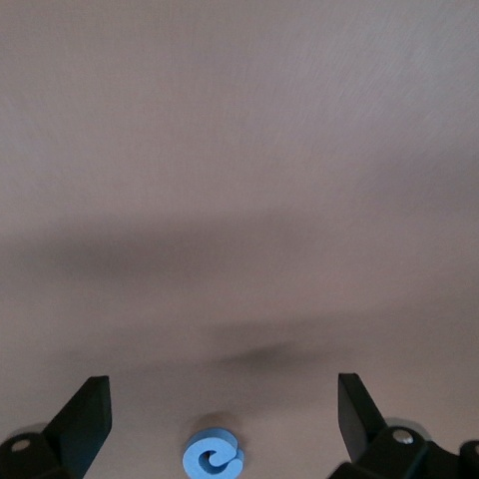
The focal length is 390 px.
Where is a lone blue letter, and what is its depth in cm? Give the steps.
Position in the image: (214, 459)
Endpoints: (184, 453), (242, 453)
Size in pixels = 242 - 184 = 58 px
Real size ≈ 3.2 cm
Distance = focal length × real size / size in pixels = 390 × 3.2 / 58 = 21.5 cm
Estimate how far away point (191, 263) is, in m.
0.191
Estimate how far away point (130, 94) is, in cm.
17.5
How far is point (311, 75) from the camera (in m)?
0.173
